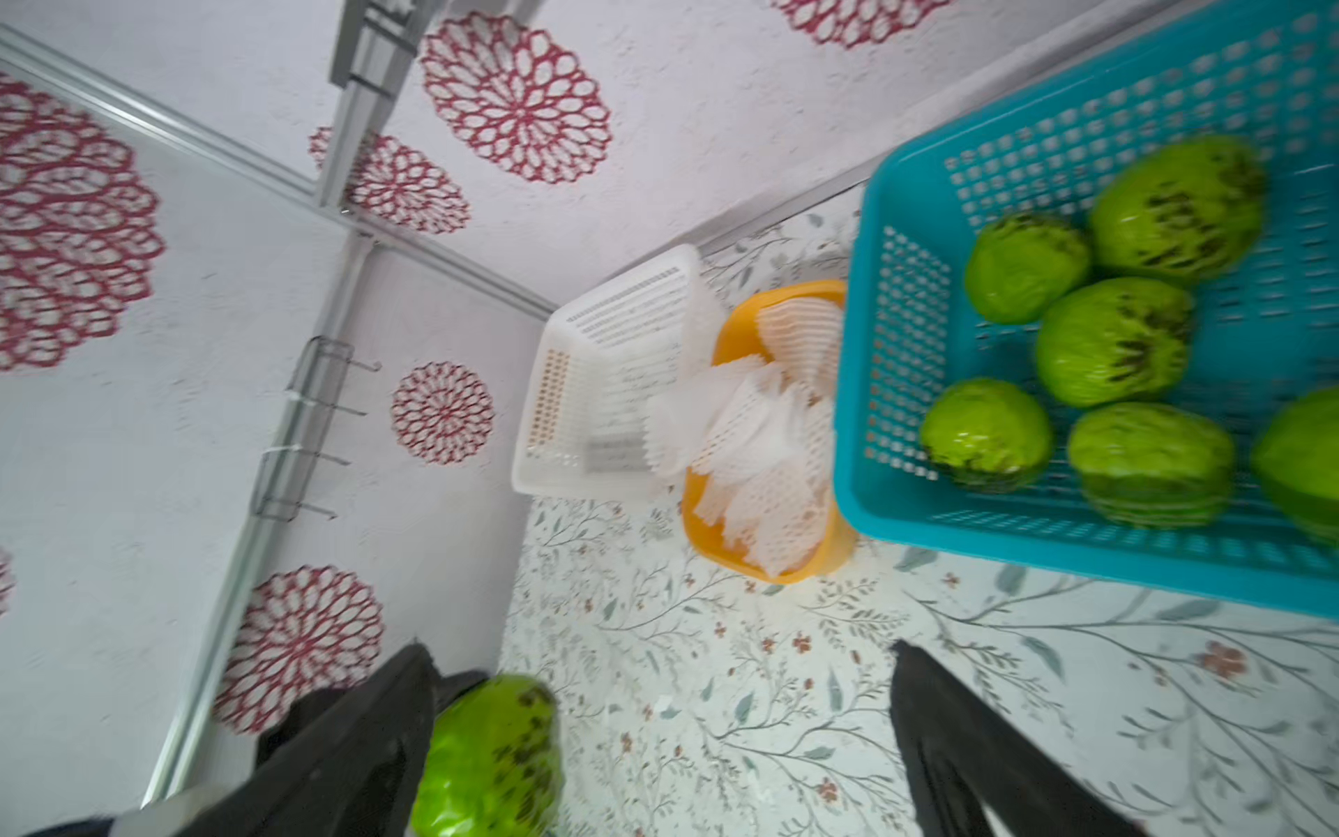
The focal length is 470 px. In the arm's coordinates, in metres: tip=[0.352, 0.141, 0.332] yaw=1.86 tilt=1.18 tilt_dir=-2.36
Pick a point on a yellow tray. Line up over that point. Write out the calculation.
Yellow tray: at (704, 542)
Where the gripper would land: (1063, 681)
Gap right in the picture ≈ -0.230 m
Gap up in the picture ≈ 0.107 m
Picture right, in the arm's axes = (cos(yaw), sin(yaw)) = (cos(1.86), sin(1.86)) = (-0.285, 0.958)
Picture up, in the arm's axes = (-sin(yaw), cos(yaw)) = (-0.958, -0.285)
Move = gap right × picture right + gap up × picture up = -0.230 × (-0.285, 0.958) + 0.107 × (-0.958, -0.285) = (-0.037, -0.251) m
New position = tip + move = (0.352, 0.141) + (-0.037, -0.251) = (0.315, -0.110) m
Distance to move = √((-0.037)² + (-0.251)²) = 0.254 m
Lined up already (within 0.02 m)? 0.254 ≥ 0.02, so no
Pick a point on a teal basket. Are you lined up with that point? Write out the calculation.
Teal basket: at (904, 350)
Where the gripper would land: (1063, 681)
Gap right in the picture ≈ -0.017 m
Gap up in the picture ≈ 0.203 m
Picture right, in the arm's axes = (cos(yaw), sin(yaw)) = (cos(1.86), sin(1.86)) = (-0.285, 0.958)
Picture up, in the arm's axes = (-sin(yaw), cos(yaw)) = (-0.958, -0.285)
Move = gap right × picture right + gap up × picture up = -0.017 × (-0.285, 0.958) + 0.203 × (-0.958, -0.285) = (-0.190, -0.074) m
New position = tip + move = (0.352, 0.141) + (-0.190, -0.074) = (0.162, 0.067) m
Distance to move = √((-0.190)² + (-0.074)²) = 0.204 m
Lined up (within 0.02 m)? 0.204 ≥ 0.02, so no
